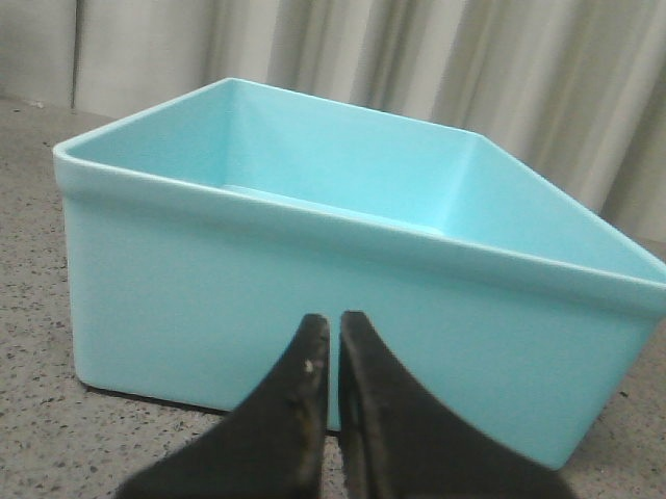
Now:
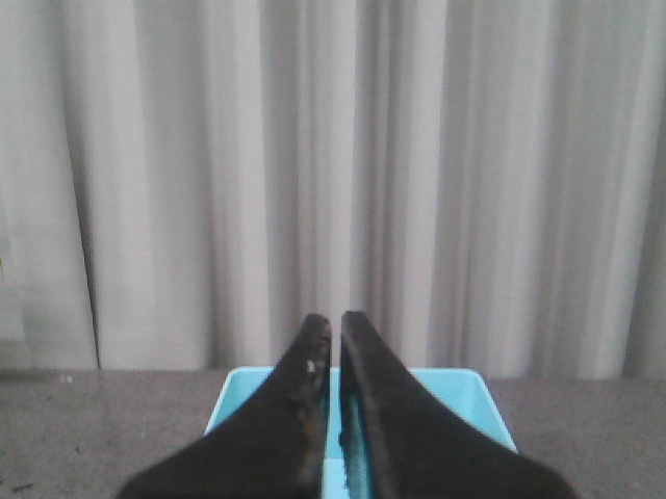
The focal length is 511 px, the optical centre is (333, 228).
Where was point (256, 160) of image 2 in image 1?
out of view
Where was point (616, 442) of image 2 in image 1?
hidden
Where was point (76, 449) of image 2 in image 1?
[44, 145]
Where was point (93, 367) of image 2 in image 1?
[66, 104]
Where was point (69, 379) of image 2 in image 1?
[39, 104]
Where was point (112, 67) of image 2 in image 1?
out of view
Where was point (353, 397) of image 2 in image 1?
on the gripper
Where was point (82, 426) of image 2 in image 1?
[52, 134]
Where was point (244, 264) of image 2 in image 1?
[248, 22]
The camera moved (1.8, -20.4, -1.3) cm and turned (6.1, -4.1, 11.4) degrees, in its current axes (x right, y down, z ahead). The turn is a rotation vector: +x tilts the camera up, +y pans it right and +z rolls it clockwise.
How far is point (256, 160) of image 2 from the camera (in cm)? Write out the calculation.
Same point in image 1: out of view, so can't triangulate
Depth by eye ≈ 61.6 cm
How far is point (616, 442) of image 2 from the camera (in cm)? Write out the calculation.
Same point in image 1: hidden, so can't triangulate
Depth by eye ≈ 56.5 cm
